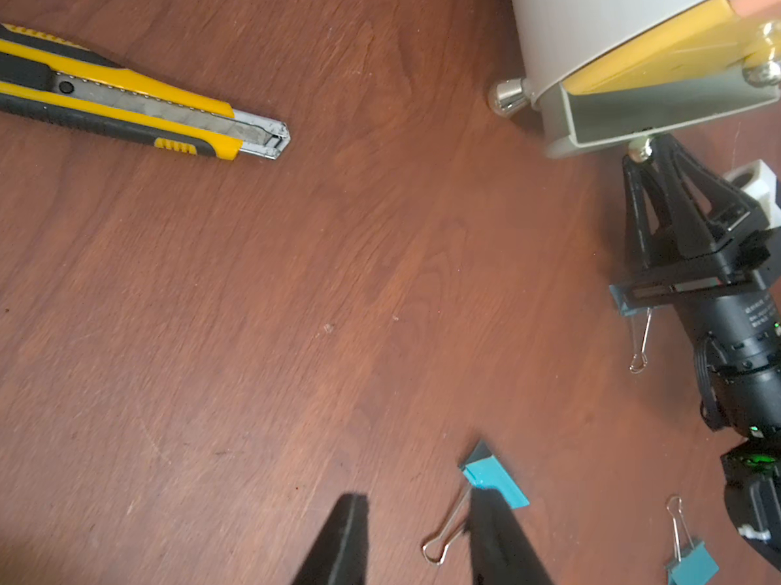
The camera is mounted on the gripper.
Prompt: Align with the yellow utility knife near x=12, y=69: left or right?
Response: Left

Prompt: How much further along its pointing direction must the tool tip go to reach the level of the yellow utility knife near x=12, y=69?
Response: About 14.2 cm

